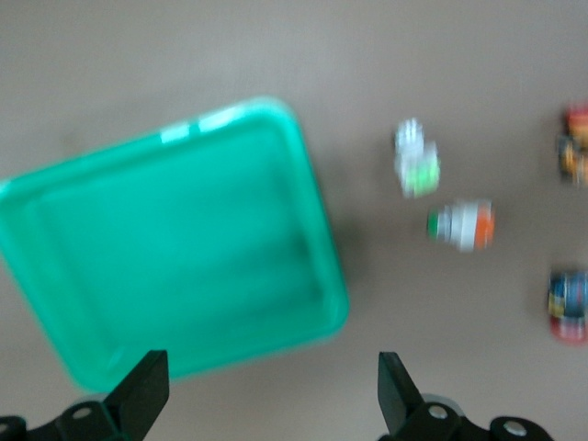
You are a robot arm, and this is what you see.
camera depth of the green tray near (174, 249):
39.6 cm
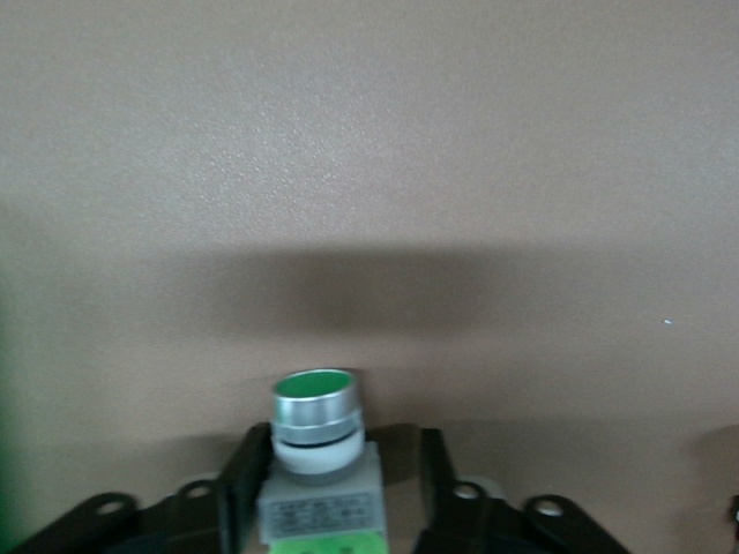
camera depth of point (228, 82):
14.1 cm
